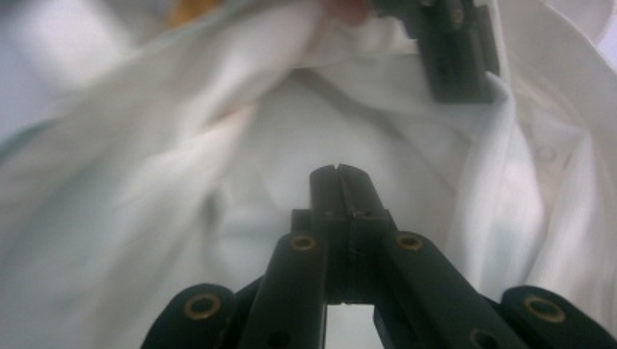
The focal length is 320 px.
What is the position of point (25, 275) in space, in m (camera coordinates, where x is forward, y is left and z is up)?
(0.138, 0.124, -0.045)

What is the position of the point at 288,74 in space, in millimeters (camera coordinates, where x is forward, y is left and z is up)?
(188, 11, 59)

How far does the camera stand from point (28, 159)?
0.485 ft

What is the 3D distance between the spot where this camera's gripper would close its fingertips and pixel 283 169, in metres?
0.067

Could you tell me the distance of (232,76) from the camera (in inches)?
4.89

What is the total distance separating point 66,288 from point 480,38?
0.205 metres

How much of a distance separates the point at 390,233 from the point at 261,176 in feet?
0.349

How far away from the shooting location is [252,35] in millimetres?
127

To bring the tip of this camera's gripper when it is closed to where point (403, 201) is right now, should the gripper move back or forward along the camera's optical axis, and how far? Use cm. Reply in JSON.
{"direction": "forward", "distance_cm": 6.1}

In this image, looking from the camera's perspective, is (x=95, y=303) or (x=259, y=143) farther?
(x=259, y=143)

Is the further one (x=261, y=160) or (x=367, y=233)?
(x=261, y=160)

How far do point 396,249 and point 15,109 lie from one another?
0.663 feet

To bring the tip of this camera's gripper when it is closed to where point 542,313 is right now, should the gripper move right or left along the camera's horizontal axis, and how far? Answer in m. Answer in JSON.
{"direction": "right", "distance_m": 0.034}

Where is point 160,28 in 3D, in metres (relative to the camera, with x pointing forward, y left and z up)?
(0.198, 0.093, 0.092)

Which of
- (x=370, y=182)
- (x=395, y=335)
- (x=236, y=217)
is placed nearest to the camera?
(x=395, y=335)

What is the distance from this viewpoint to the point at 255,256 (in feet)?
0.508

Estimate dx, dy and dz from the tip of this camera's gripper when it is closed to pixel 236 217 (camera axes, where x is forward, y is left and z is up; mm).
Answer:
(48, 45, -15)

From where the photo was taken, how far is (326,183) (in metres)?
0.104

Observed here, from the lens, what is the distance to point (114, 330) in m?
0.136

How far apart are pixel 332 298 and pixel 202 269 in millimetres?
92

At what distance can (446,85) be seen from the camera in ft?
0.453

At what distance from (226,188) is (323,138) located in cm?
6.1

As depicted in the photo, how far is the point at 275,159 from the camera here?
176 millimetres

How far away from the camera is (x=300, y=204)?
167 millimetres

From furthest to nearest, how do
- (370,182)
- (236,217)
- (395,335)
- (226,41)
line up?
(236,217), (226,41), (370,182), (395,335)

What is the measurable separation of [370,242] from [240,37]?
96 millimetres

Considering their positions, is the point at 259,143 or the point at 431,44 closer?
the point at 431,44
